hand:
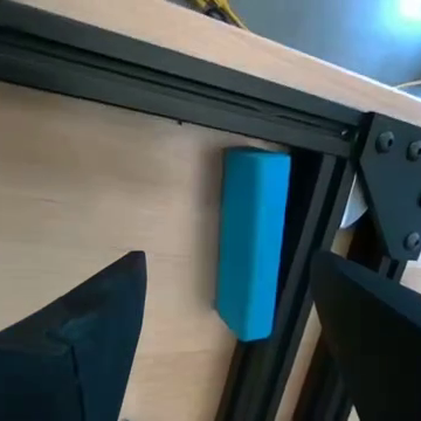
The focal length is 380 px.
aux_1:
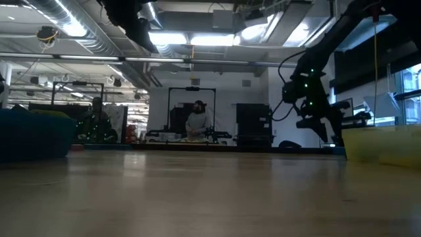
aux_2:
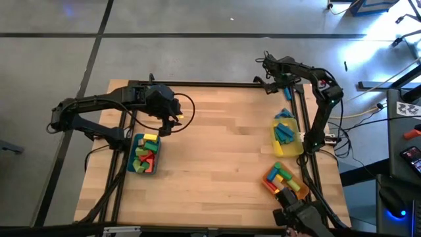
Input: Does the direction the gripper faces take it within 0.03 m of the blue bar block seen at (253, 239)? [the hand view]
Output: Yes.
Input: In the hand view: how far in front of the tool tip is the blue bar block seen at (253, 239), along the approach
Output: 0.036 m.
